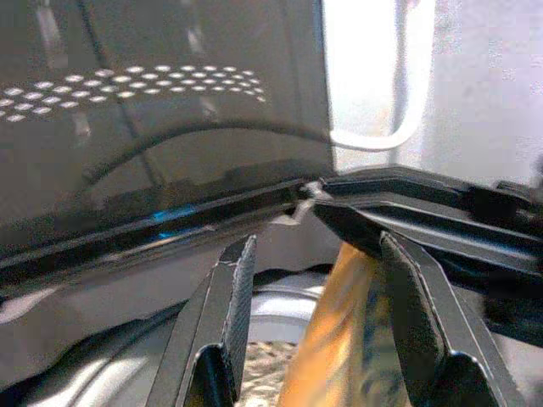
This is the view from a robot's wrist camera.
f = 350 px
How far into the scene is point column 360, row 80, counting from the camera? 57.1 centimetres
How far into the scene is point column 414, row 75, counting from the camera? 53.7 centimetres
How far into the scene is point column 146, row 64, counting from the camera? 29.4 centimetres
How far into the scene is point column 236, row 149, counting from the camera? 35.9 centimetres
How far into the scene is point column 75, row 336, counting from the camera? 32.4 centimetres
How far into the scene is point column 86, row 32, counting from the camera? 26.7 centimetres
